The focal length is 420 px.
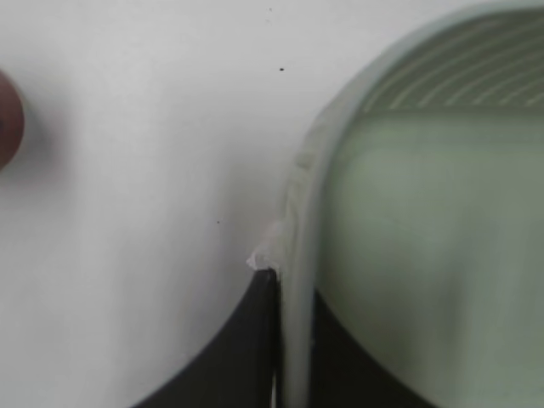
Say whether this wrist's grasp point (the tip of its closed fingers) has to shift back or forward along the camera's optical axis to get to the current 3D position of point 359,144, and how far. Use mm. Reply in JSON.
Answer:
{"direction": "forward", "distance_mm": 57}

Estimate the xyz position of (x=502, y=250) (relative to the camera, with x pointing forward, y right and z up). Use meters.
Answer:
(0.185, 0.101, -0.026)

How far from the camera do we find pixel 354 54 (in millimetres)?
200

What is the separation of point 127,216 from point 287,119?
0.088 metres

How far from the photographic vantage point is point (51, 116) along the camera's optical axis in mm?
180

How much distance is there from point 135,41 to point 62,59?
31 mm

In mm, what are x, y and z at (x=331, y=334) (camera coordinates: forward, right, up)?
(84, 12, -29)

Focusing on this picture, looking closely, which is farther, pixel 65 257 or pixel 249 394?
pixel 65 257

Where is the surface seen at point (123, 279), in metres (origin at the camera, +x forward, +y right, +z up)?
(0.197, -0.070, -0.042)

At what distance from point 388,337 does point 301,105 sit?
111mm

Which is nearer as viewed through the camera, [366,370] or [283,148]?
[366,370]

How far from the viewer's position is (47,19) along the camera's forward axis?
0.174m

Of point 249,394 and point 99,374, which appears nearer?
point 249,394

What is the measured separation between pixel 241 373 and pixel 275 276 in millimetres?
43

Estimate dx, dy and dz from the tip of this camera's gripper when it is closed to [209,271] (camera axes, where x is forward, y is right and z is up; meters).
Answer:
(0.084, -0.033, -0.004)

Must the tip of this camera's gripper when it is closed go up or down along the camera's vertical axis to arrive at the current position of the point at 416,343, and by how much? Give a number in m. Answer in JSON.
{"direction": "down", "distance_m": 0.031}

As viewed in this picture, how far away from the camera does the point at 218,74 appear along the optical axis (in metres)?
0.191

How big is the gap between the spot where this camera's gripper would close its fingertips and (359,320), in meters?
0.072

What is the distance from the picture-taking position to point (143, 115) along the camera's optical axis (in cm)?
18.8

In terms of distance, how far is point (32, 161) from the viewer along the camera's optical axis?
0.597 ft

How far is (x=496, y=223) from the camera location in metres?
0.183

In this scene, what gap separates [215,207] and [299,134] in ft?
0.176

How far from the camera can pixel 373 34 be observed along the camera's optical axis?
0.200m

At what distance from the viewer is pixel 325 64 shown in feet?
0.652

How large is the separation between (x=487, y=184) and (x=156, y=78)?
15.2 cm
